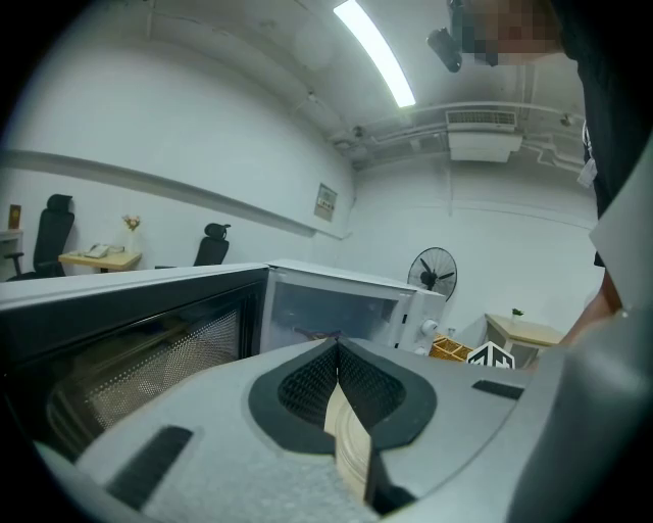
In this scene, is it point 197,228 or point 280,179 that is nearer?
point 197,228

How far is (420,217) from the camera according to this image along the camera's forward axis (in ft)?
6.91

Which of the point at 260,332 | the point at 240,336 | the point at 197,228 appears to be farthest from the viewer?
the point at 197,228

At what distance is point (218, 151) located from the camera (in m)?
1.24

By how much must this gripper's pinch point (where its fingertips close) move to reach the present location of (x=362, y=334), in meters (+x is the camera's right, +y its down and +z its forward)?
(0.096, 0.186, 0.360)

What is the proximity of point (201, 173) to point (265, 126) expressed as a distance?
1.01m

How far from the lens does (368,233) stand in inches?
104.23

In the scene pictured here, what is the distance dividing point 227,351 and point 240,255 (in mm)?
1868

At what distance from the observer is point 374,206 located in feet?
8.67

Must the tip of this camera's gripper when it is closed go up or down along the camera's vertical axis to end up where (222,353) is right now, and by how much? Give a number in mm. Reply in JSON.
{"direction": "down", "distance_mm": 76}

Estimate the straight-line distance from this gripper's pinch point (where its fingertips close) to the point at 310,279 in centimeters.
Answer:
19.2

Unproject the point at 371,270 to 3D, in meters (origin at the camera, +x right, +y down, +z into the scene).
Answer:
(0.682, 0.151, 2.512)

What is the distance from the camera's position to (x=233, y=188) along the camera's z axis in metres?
1.47

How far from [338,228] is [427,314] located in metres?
2.64

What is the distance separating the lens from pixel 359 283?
30.9cm

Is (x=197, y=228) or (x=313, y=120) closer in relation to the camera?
(x=197, y=228)

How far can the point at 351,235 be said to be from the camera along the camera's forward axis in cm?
288.4

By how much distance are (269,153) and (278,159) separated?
13.7 cm

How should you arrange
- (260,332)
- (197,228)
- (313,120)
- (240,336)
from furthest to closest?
(313,120)
(197,228)
(260,332)
(240,336)

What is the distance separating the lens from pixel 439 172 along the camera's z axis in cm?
194.5

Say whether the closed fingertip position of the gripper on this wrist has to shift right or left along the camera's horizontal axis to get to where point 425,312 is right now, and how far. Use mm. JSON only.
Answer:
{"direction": "right", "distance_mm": 212}

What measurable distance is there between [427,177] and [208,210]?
3085 mm

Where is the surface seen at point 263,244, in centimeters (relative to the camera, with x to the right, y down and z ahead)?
(-90.2, -22.2, 196.6)

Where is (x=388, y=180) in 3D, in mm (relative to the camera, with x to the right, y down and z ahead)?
(1042, -1473, 2524)

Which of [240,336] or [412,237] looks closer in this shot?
[240,336]

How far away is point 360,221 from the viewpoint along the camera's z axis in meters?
2.80

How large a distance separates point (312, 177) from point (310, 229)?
0.84 metres
